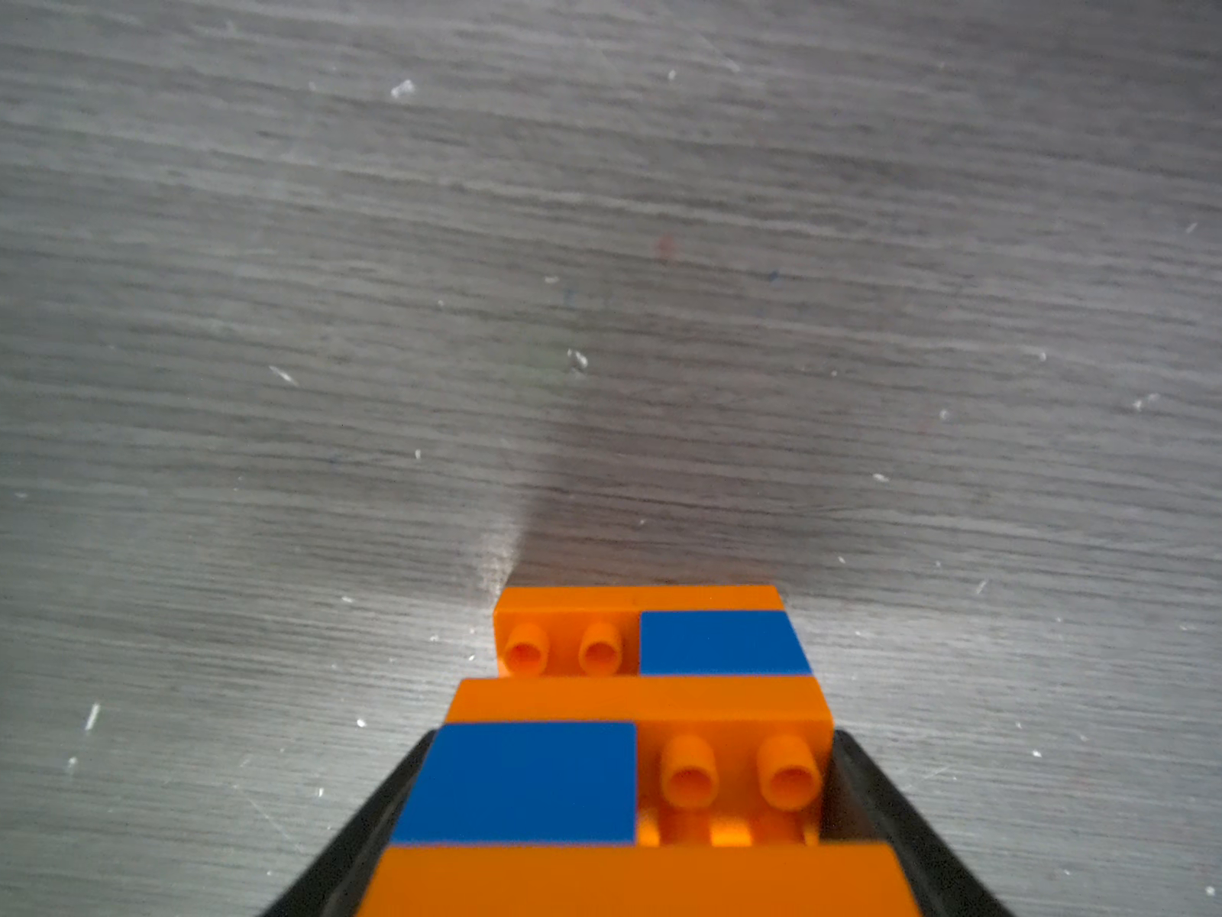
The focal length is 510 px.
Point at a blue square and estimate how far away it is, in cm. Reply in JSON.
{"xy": [512, 781], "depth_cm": 6.8}
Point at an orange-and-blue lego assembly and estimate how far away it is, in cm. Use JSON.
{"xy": [665, 781], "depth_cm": 7.4}
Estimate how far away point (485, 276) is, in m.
0.10
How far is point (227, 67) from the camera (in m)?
0.09
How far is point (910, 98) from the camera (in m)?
0.09
